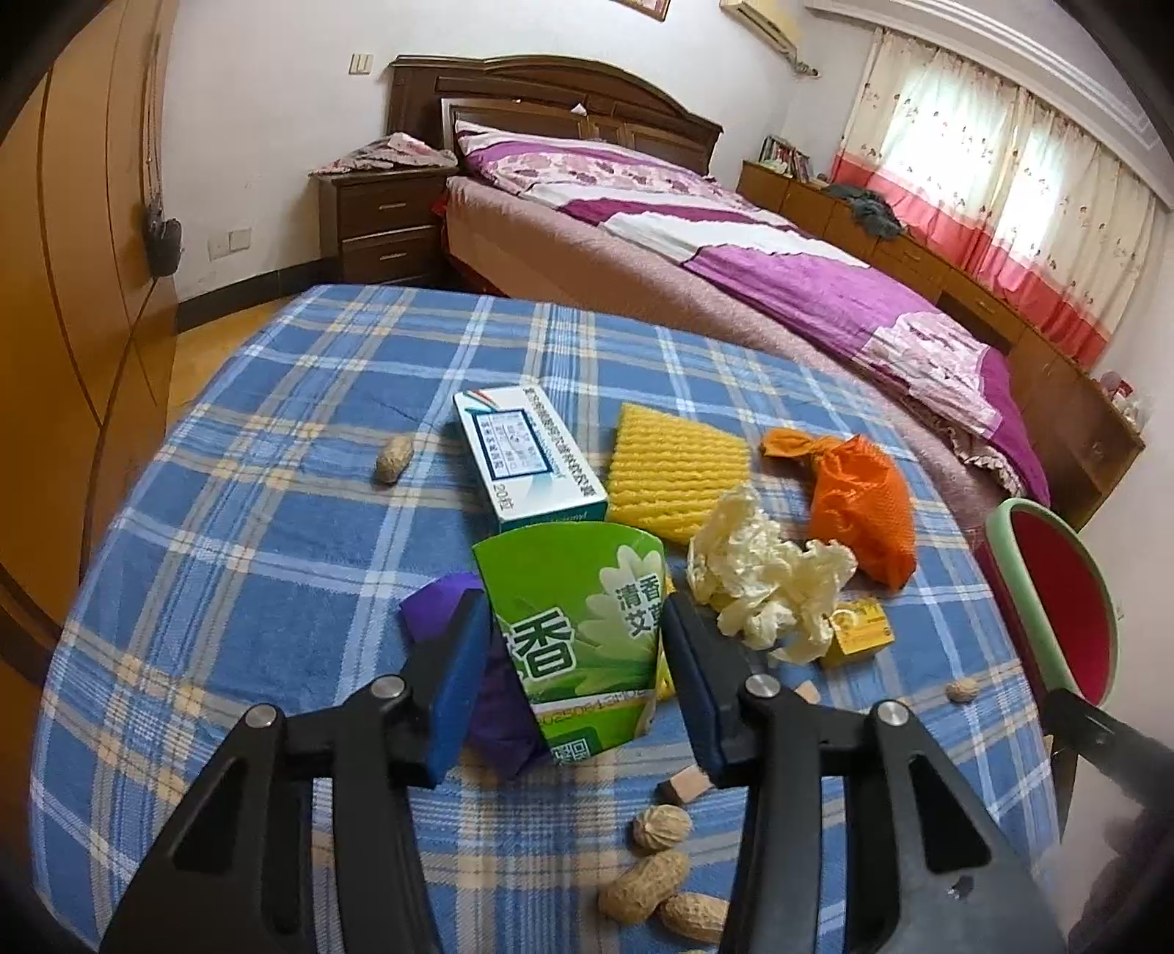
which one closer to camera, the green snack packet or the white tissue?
The green snack packet.
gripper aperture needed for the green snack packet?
Roughly 4 cm.
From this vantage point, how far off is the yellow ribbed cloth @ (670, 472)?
Roughly 22 cm.
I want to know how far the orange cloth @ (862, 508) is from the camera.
Roughly 20 cm.
